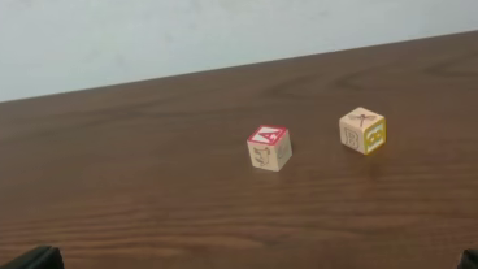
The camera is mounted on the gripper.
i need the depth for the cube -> 0.382 m
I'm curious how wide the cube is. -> 0.041 m
